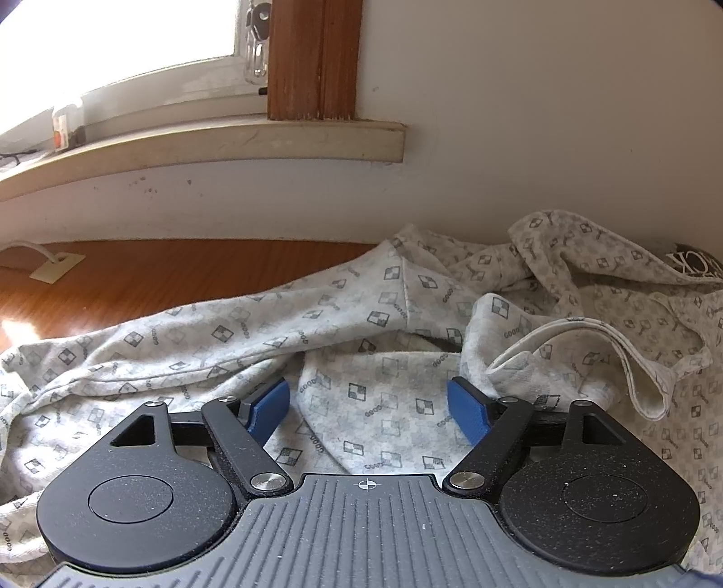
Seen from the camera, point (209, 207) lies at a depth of 31.8 centimetres.
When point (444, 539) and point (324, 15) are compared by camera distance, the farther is point (324, 15).
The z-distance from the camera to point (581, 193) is 30.0 centimetres.
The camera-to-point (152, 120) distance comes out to 32.4 centimetres.
